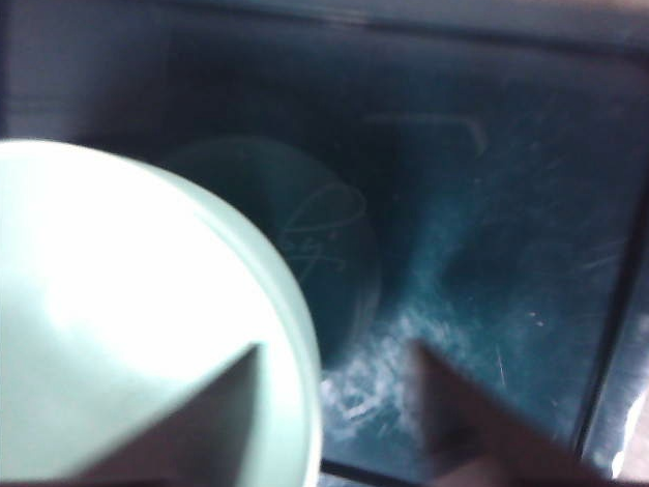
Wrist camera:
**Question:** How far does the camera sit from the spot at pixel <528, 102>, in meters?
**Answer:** ~0.127 meters

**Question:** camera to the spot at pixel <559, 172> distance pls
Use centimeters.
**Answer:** ~12.9 centimeters

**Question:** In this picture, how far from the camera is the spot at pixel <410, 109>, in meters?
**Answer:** ~0.133 meters

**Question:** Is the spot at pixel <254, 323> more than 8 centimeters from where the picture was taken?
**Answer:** yep

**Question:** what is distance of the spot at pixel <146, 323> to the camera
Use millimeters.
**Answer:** ~146 millimeters

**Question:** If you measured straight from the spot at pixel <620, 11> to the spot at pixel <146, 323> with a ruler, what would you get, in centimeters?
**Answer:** ~15.7 centimeters

